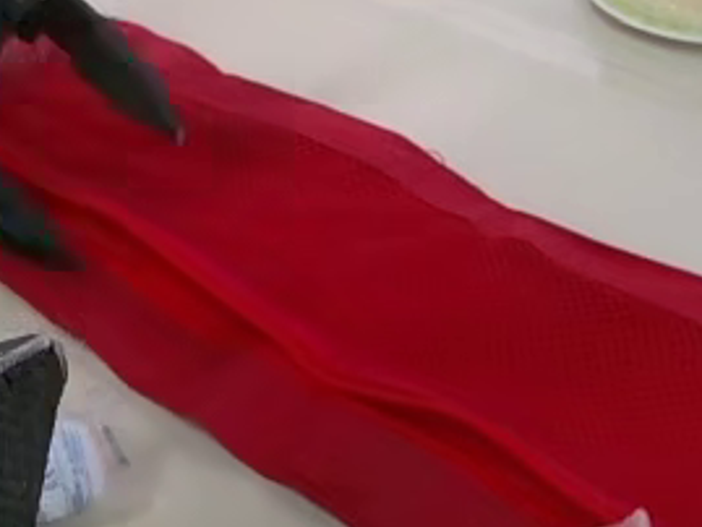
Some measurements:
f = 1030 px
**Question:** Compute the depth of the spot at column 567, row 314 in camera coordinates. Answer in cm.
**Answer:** It's about 37.3 cm away.

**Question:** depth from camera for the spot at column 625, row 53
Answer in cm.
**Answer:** Roughly 56.8 cm from the viewpoint.

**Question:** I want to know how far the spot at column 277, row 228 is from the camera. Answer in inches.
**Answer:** The depth is 15.7 in.

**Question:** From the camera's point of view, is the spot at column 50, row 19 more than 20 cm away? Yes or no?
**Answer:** yes

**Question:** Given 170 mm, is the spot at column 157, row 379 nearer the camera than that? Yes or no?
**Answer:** no

